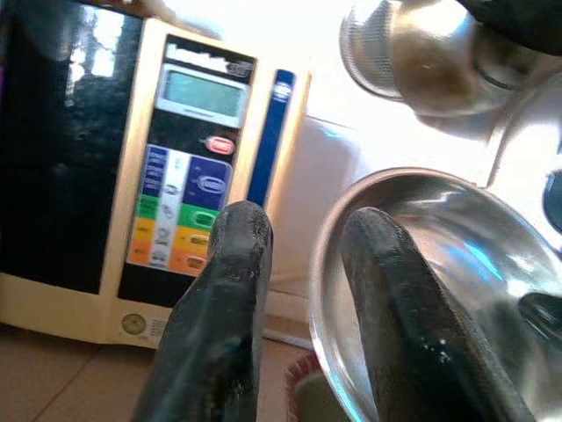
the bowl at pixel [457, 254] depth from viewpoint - 19.8 centimeters
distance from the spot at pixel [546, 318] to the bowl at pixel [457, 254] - 5.0 centimeters
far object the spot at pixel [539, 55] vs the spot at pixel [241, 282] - The spot at pixel [539, 55]
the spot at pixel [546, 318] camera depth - 17.3 centimeters
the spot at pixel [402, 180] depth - 17.8 centimeters
